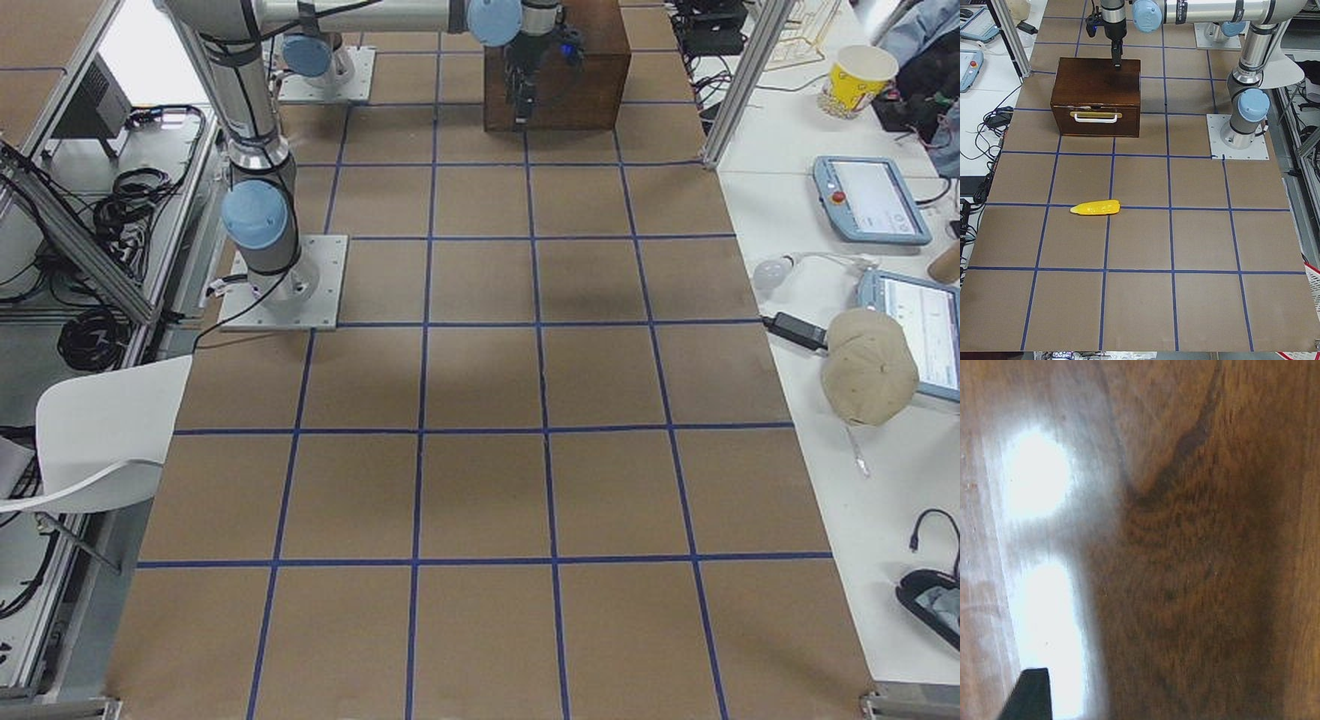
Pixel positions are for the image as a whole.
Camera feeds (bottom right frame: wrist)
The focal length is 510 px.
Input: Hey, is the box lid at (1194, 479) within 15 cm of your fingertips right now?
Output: Yes.
